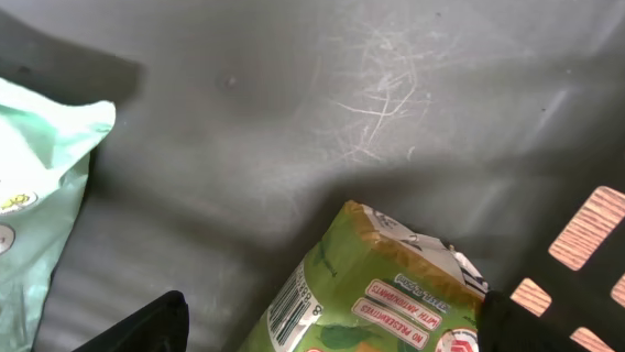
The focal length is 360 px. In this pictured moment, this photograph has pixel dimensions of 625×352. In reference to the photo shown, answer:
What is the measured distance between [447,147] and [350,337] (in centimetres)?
7.5

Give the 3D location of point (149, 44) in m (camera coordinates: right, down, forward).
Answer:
(-0.053, -0.043, 0.119)

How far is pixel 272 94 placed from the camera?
123 mm

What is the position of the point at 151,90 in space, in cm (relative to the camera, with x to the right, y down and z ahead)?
(-5.4, -2.9, 12.2)

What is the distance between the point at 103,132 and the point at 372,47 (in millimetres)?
87

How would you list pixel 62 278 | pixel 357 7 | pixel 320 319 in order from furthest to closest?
pixel 62 278 > pixel 357 7 > pixel 320 319

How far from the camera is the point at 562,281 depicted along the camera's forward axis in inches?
4.27

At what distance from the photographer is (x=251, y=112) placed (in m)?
0.124

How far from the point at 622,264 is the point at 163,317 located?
0.398 feet

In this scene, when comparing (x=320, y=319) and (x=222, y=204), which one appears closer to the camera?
(x=320, y=319)

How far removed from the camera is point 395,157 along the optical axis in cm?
12.8

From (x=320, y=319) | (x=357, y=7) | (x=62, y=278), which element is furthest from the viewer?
(x=62, y=278)

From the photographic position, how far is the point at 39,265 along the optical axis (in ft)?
0.416

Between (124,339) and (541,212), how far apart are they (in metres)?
0.135

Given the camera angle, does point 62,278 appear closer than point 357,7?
No

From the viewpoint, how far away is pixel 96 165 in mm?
129

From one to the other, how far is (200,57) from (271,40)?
2.4 cm

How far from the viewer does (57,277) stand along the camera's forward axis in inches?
5.46

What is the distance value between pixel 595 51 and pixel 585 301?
0.082m

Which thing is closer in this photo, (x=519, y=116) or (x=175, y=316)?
(x=175, y=316)

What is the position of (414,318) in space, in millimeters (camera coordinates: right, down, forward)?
(25, 34, 84)

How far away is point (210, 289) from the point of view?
0.141m

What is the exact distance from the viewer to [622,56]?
115mm
